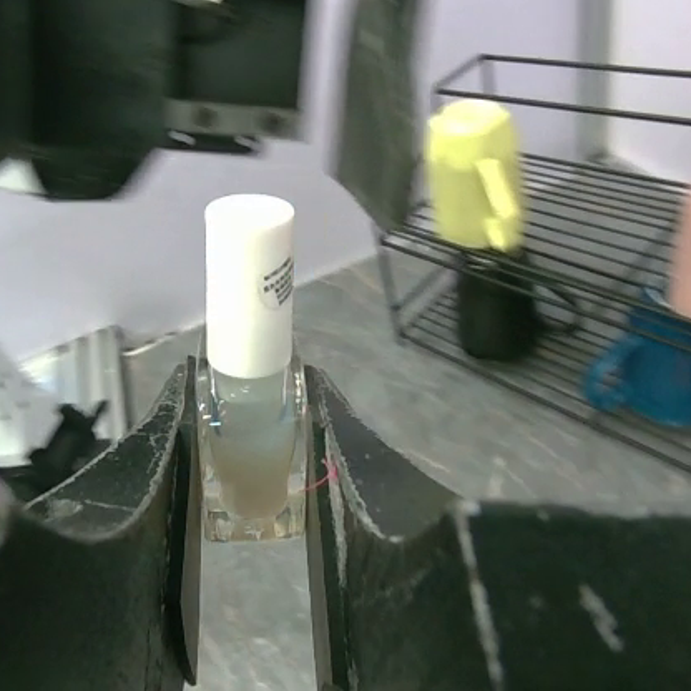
lens-to-blue mug at x=663, y=371 distance ... 20.2 in
the white cap at x=246, y=226 measured length ... 1.3 in
grip width for the white cap at x=246, y=226 ... 0.6 in
